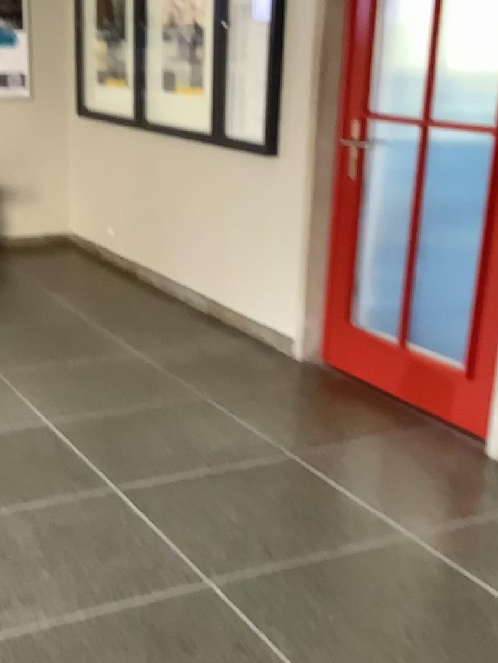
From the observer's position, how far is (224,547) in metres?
2.99

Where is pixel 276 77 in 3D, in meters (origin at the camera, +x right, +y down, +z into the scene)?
(0.12, -1.13, 4.71)

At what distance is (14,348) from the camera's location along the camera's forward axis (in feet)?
15.7

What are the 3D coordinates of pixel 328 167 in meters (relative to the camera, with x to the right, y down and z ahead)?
(0.34, -0.69, 4.46)

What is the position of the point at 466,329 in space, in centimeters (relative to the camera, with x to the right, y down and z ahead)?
(80, 0, 385)

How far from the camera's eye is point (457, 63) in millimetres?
3777

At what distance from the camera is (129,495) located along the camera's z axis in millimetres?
3300

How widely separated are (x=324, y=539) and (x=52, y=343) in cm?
222

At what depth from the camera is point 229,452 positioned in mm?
3681

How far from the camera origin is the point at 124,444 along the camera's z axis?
3726mm

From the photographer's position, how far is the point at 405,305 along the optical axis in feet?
13.7

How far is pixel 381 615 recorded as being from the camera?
2661 mm

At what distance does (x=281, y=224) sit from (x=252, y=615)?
2488 millimetres

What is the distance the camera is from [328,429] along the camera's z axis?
12.9ft
